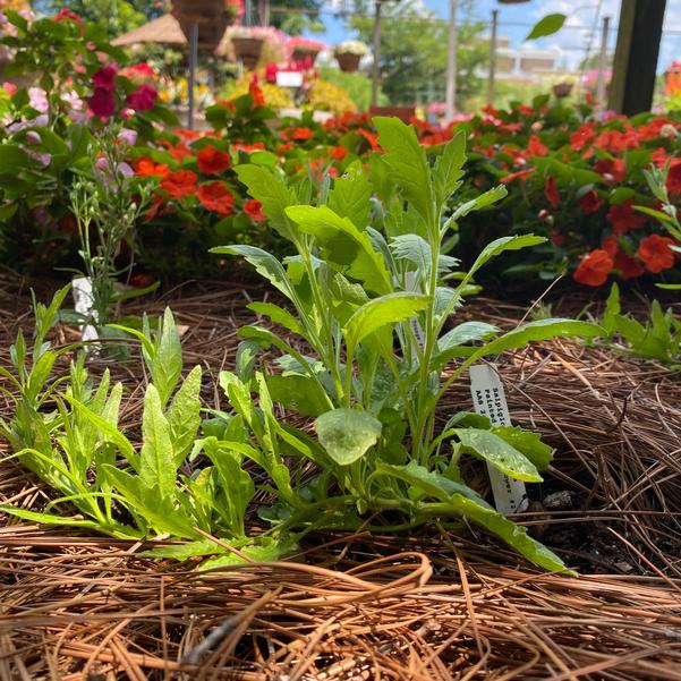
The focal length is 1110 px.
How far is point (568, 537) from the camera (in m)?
0.71
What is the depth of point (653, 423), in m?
0.82
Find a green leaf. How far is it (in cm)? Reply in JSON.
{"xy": [505, 531], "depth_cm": 62.9}
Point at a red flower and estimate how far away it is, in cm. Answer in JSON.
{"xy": [594, 267], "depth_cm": 117.6}
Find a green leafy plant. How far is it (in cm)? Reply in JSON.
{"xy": [375, 349], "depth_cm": 68.9}
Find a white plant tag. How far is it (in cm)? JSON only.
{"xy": [498, 417], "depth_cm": 75.4}
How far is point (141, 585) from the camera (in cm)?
62.7
